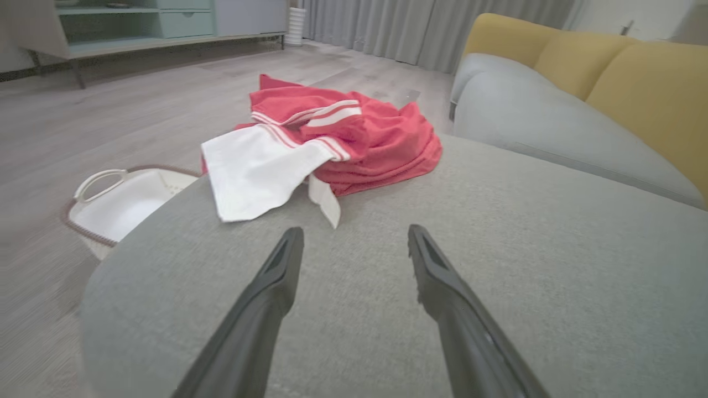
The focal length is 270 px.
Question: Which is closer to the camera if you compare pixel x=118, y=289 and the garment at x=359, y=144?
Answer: pixel x=118, y=289

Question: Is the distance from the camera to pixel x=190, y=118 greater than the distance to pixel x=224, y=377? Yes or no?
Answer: yes

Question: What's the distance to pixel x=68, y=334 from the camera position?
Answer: 47.1 cm

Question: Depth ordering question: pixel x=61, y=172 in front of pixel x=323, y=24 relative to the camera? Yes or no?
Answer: yes

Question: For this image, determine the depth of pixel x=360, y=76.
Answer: 240.5 cm

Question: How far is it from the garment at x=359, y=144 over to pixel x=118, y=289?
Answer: 22.2 cm

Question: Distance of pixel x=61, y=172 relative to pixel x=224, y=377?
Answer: 119.9 cm

